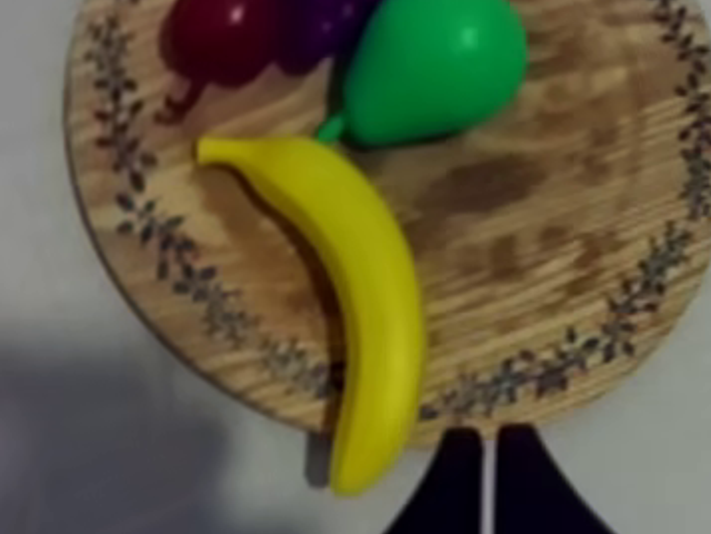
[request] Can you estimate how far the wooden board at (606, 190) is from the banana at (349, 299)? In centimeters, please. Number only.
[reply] 14.7
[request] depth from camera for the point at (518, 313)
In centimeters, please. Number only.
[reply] 34.4
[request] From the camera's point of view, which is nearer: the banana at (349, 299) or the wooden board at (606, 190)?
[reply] banana
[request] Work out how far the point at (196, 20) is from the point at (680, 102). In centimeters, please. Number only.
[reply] 24.6
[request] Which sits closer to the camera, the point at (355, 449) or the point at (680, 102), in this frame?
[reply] point at (355, 449)
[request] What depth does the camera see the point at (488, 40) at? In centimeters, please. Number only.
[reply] 30.3
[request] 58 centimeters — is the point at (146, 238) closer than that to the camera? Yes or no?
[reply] Yes
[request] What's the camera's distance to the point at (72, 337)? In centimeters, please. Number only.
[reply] 31.7
